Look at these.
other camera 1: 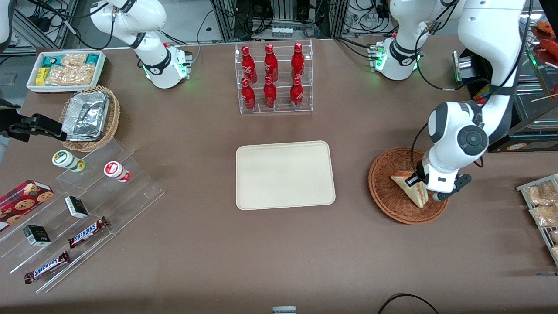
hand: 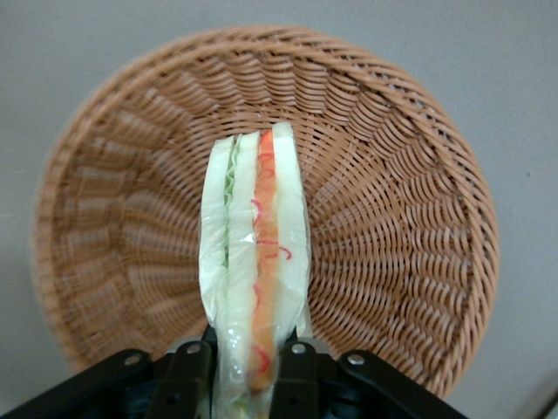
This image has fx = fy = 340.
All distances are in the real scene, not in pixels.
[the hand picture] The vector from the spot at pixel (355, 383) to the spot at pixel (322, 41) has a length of 167 mm.
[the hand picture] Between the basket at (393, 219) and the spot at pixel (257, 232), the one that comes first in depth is the spot at pixel (257, 232).
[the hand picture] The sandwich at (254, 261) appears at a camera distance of 153 mm.
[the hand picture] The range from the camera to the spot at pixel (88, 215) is 232 mm.
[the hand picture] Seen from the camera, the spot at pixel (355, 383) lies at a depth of 102 mm.
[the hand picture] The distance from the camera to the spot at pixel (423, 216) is 228 mm.
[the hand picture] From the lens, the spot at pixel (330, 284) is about 253 mm away.
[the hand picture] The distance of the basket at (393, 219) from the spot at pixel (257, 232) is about 124 mm.
